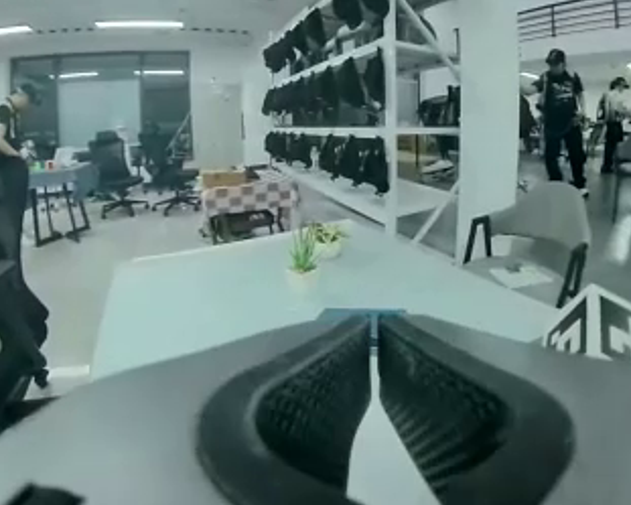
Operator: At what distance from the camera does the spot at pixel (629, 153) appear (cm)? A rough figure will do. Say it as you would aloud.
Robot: One hundred forty-six centimetres
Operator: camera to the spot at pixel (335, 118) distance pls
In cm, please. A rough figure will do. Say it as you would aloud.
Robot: One hundred ninety-nine centimetres
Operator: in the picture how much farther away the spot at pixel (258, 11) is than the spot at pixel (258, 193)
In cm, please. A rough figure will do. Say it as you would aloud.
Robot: One hundred fifty-six centimetres
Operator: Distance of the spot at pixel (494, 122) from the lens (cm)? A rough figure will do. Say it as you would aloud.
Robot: One hundred twenty-seven centimetres
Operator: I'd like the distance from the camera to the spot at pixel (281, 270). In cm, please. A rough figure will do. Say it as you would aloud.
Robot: Sixty-seven centimetres
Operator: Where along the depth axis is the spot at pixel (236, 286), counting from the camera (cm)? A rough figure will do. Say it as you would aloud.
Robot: Sixty-two centimetres
